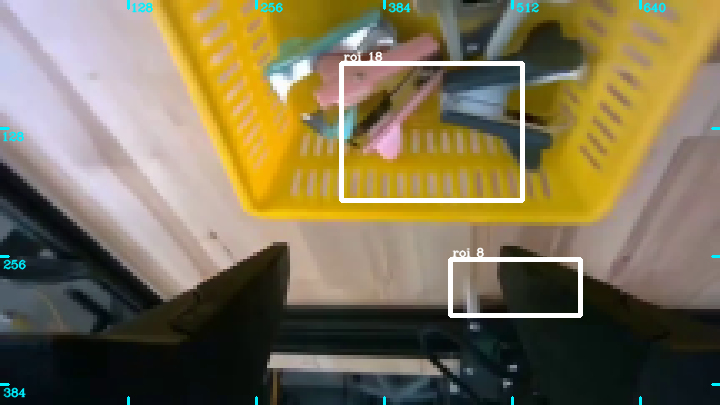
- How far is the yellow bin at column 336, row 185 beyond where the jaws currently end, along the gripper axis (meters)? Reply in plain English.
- The yellow bin at column 336, row 185: 0.068 m.
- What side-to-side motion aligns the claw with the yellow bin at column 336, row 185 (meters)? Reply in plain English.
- Roughly 0.022 m to the left.
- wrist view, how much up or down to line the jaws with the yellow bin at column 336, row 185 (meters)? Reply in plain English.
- You need 0.006 m up.
